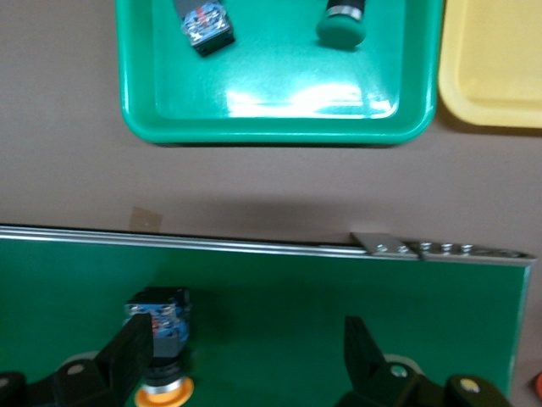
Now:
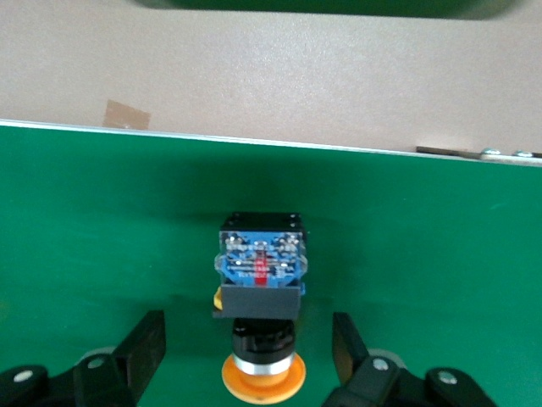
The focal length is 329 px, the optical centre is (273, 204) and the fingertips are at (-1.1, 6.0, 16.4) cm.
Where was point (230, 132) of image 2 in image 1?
[214, 228]
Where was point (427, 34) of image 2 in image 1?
[352, 158]
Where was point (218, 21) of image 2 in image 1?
[208, 154]
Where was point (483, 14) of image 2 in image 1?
[389, 145]
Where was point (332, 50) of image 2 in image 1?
[287, 170]
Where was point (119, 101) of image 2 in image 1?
[141, 207]
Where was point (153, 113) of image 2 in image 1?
[165, 214]
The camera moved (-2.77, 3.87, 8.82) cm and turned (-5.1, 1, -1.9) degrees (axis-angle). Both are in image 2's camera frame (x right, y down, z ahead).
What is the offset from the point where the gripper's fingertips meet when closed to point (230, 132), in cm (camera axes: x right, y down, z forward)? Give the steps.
Match in image 1: (214, 228)
Lens distortion: small
Corrected for the turn = (214, 228) rotated by (5.1, -1, 1.9) degrees = (208, 197)
Shift in y = 197 - 132 = 65 px
Pixels from centre = 197 - 204 = -7 px
Depth = (focal length * move down - pixels from centre * move ahead) / shift = (329 * 3.87 - (-7) * 8.82) / 65 = (1273.23 - (-61.74)) / 65 = 1334.97 / 65 = 20.5 cm
Right of the camera = (x - centre x) * depth / focal length = (230 - 273) * 20.5 / 329 = -2.7 cm
Down from the camera = (y - centre y) * depth / focal length = (132 - 204) * 20.5 / 329 = -4.5 cm
Offset = (right, down, depth) - fingertips = (-2.7, -4.5, 20.5) - (-1.1, 6.0, 16.4) = (-1.6, -10.5, 4.1) cm
If I closed now, would that point be between the fingertips? no
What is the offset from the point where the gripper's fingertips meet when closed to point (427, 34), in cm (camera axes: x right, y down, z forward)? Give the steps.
Match in image 1: (352, 158)
Lens distortion: small
Corrected for the turn = (352, 158) rotated by (5.1, -1, 1.9) degrees = (349, 131)
Shift in y = 131 - 34 = 97 px
Pixels from centre = 131 - 204 = -73 px
Depth = (focal length * move down - pixels from centre * move ahead) / shift = (329 * 3.87 - (-73) * 8.82) / 97 = (1273.23 - (-643.86)) / 97 = 1917.09 / 97 = 19.8 cm
Right of the camera: about 9.4 cm
Down from the camera: about -10.4 cm
Offset = (right, down, depth) - fingertips = (9.4, -10.4, 19.8) - (-1.1, 6.0, 16.4) = (10.5, -16.4, 3.4) cm
If I closed now, would that point be between the fingertips? no
